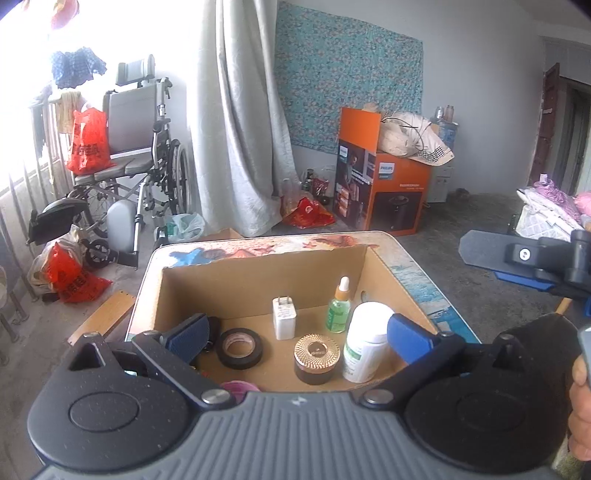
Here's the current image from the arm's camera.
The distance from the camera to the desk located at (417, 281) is 55 centimeters.
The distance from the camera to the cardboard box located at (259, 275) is 40 centimeters.
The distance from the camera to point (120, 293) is 85 centimeters.
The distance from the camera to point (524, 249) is 10 centimeters.
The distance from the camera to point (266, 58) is 102 centimeters.
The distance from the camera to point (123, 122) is 132 centimeters.
